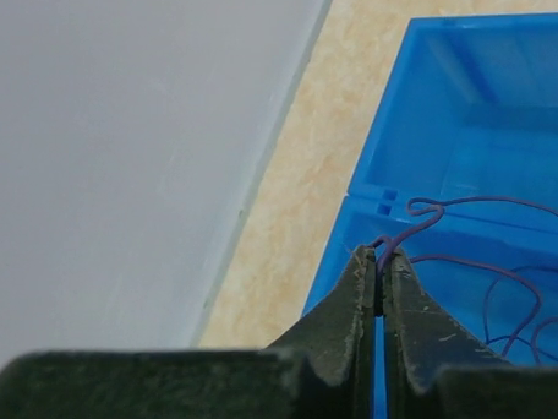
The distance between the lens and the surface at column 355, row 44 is 59.8 centimeters.
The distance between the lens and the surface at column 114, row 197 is 53.4 centimeters.
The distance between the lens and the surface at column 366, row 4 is 61.1 centimeters.
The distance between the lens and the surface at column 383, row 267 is 12.2 centimeters.
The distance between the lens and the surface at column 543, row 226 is 27.9 centimeters.
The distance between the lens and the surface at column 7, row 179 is 47.2 centimeters.
